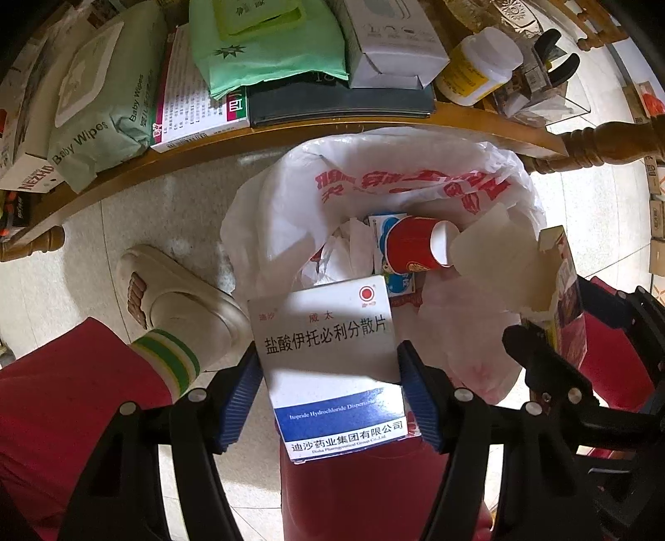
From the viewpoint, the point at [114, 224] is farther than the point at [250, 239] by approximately 182 mm.
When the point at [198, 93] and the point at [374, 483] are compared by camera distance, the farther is the point at [374, 483].
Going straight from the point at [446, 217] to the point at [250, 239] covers 227 mm.
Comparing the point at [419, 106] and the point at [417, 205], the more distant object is the point at [417, 205].
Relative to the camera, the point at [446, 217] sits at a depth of 267 mm.
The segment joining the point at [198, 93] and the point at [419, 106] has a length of 177 mm.
